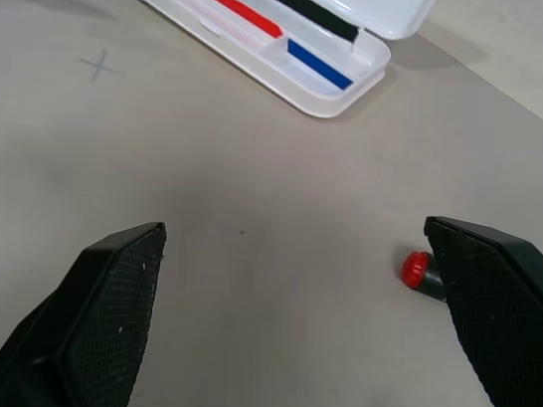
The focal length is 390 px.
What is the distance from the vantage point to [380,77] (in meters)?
0.279

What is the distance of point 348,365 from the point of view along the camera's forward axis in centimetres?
14.5

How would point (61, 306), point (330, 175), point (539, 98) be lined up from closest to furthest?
point (61, 306) → point (330, 175) → point (539, 98)

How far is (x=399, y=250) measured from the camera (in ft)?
0.643

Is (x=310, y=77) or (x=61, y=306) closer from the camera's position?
(x=61, y=306)

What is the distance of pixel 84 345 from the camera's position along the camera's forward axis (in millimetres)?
61

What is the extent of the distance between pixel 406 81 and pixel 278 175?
13.5cm

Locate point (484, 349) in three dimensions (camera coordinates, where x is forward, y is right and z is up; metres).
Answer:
(0.077, 0.042, -0.029)

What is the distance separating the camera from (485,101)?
280mm

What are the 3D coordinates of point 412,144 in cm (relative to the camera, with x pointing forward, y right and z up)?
(24.8, 8.9, 3.7)

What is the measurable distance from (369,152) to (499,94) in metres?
0.128

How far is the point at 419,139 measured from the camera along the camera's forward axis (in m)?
0.251

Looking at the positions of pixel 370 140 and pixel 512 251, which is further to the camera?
pixel 370 140

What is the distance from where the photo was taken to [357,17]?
285 mm

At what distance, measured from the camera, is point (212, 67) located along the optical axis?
0.885 feet

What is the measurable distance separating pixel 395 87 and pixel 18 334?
27.3 centimetres

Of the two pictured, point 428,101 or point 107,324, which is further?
point 428,101

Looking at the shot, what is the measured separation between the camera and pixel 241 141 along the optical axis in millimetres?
232

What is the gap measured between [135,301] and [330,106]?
19.7 cm

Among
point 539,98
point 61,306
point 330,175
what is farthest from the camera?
point 539,98

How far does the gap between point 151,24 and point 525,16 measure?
0.332 m

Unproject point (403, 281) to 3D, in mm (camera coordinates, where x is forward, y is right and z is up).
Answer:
(180, 60, -35)

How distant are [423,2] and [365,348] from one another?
22.4 cm
